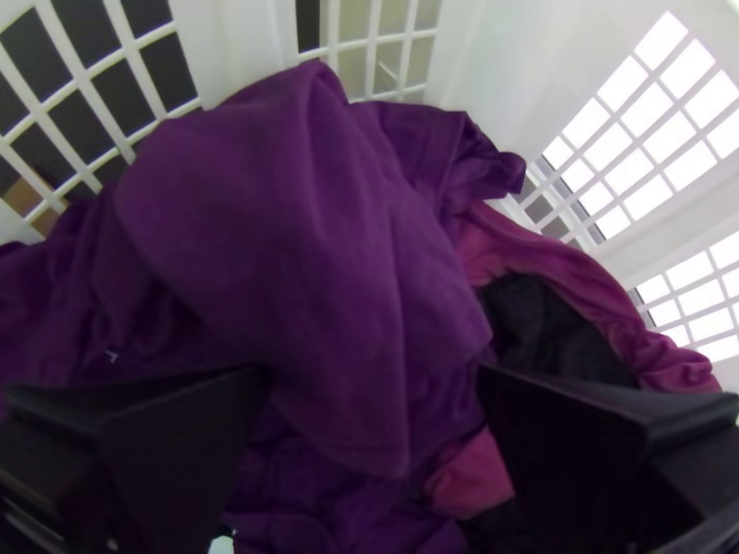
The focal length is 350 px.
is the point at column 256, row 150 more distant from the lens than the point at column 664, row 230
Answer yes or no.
No
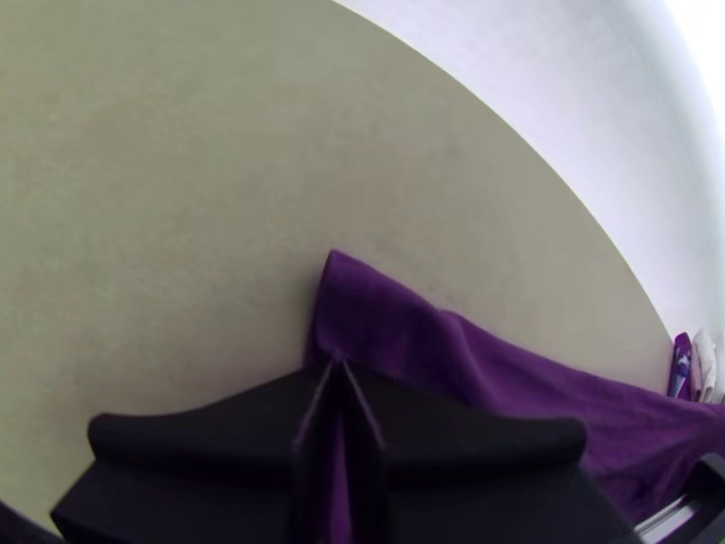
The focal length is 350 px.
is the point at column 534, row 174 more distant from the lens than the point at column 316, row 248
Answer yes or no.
Yes
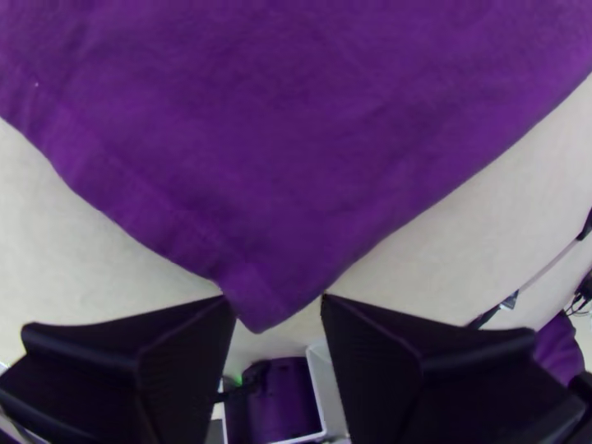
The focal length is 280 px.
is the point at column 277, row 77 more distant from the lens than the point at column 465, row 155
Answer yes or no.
No
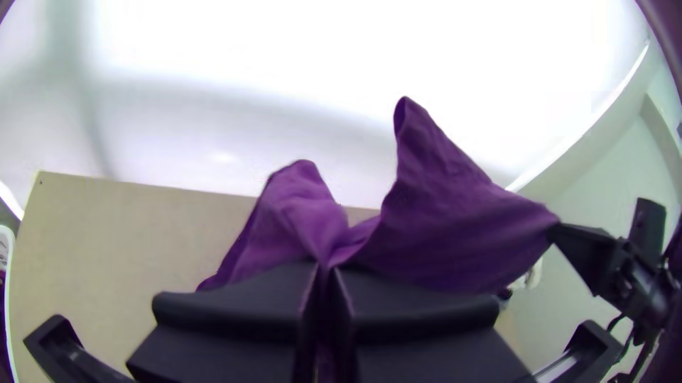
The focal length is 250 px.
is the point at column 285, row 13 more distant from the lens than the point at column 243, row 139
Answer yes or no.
No
